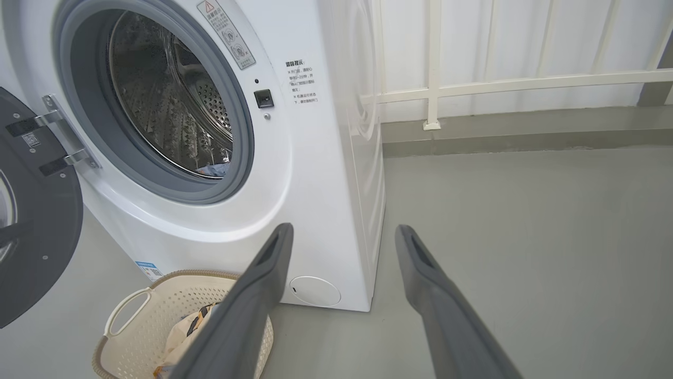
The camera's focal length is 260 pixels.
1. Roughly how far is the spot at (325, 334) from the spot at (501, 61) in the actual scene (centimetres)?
About 108.2 centimetres apart.
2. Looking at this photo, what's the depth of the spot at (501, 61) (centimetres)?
Somewhere near 94.0 centimetres.
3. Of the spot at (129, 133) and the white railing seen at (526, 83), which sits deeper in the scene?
My answer is the white railing seen at (526, 83).
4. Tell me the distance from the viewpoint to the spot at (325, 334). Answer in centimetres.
52.5 centimetres, roughly.
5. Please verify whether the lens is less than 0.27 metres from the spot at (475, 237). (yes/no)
no
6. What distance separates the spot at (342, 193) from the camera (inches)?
Looks like 14.3 inches.
